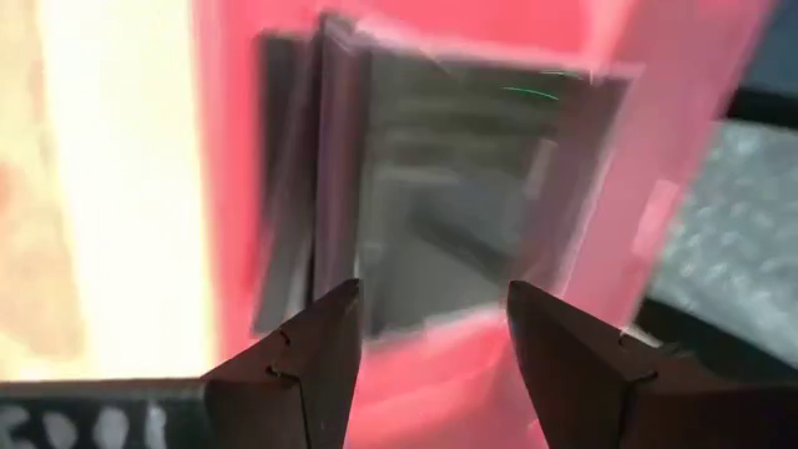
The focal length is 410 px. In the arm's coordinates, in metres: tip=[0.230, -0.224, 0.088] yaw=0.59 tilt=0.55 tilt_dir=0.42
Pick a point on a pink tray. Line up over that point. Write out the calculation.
Pink tray: at (675, 149)
Where the gripper would land: (351, 224)
Error right in the picture ~ 0.126 m
Error up in the picture ~ 0.023 m
Picture right, in the arm's axes = (cos(yaw), sin(yaw)) = (cos(0.59), sin(0.59)) = (0.831, 0.556)
Picture up, in the arm's axes = (-sin(yaw), cos(yaw)) = (-0.556, 0.831)
Move = error right * picture right + error up * picture up = 0.126 * (0.831, 0.556) + 0.023 * (-0.556, 0.831) = (0.092, 0.089) m
Target = tip + move = (0.230, -0.224) + (0.092, 0.089) = (0.322, -0.135) m
Length of the move = sqrt(0.092**2 + 0.089**2) = 0.128 m
Lined up before the move (within 0.02 m)? 0.128 >= 0.02, so no
